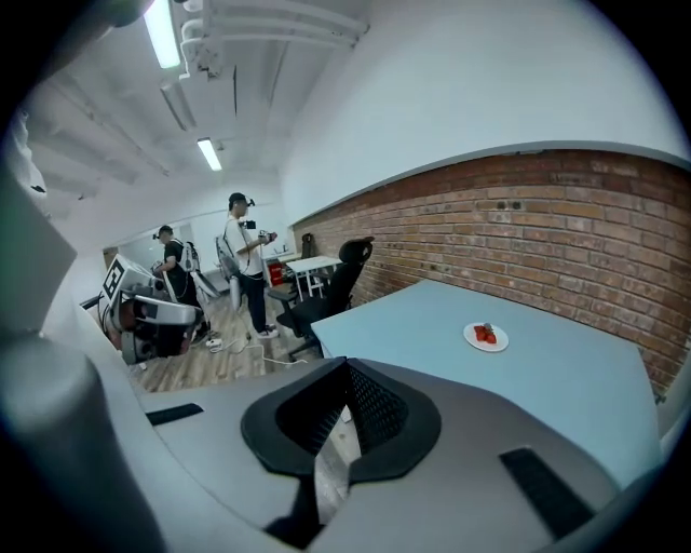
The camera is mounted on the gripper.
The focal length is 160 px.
<question>Depth check: is the plate at pixel (473, 336) in front of the surface at (396, 193) from the camera's point of view?</question>
<answer>yep</answer>
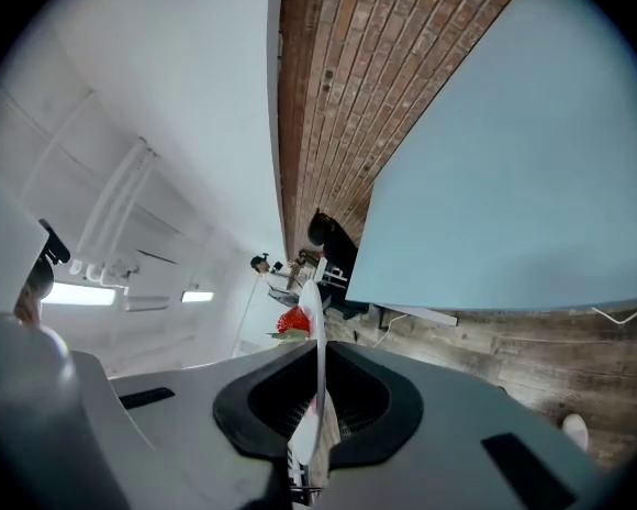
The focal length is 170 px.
<question>Depth check: is the surface at (257, 320) in front of the surface at (295, 230) from the camera's point of view?</question>
<answer>nope</answer>
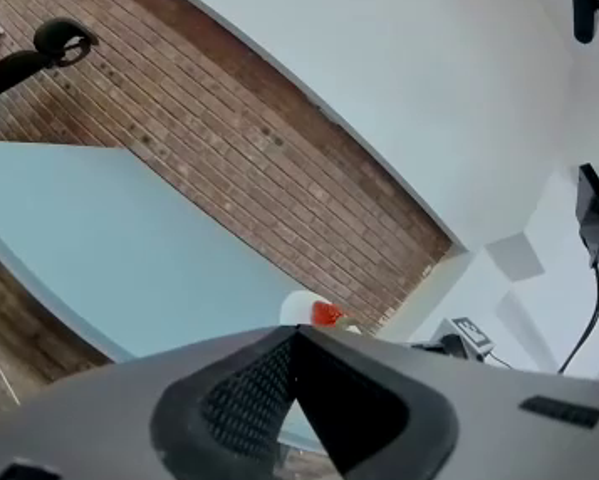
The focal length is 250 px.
<question>Depth check: is the surface at (286, 237) in front of the surface at (106, 225) from the camera's point of view?</question>
<answer>nope</answer>
